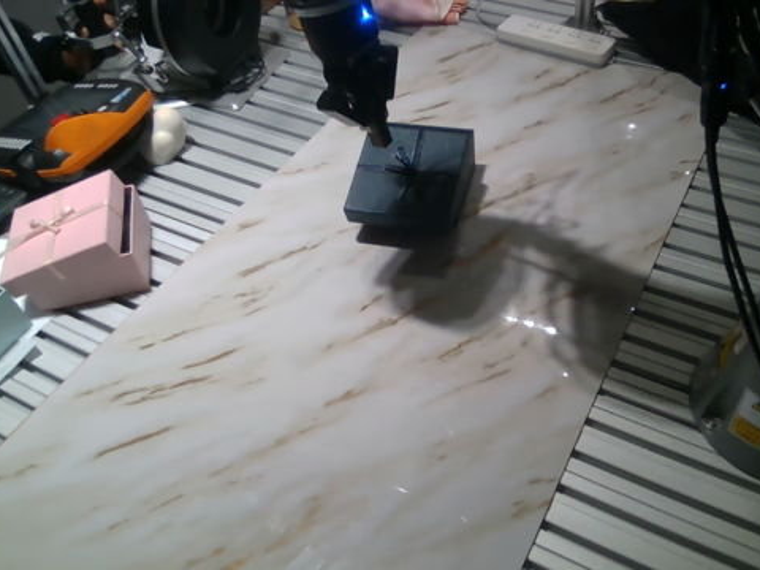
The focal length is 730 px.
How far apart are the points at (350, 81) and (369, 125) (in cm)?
6.3
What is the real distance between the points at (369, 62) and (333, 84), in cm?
5.3
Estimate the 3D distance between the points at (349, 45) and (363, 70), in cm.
4.0
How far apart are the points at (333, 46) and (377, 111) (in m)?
0.109
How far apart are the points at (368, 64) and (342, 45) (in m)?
0.057
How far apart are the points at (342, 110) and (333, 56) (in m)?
0.054
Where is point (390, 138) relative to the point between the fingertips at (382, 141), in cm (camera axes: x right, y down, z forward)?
1.0, -0.2, -0.6
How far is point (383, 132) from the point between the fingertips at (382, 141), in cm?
1.3
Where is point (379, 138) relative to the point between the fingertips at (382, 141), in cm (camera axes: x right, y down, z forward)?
-0.1, 0.0, -1.7
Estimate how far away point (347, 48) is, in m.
0.723
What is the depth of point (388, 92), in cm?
81.5
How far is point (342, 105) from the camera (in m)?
0.752
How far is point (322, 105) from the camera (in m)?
0.749
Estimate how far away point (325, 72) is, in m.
0.746
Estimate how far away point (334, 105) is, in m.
0.742
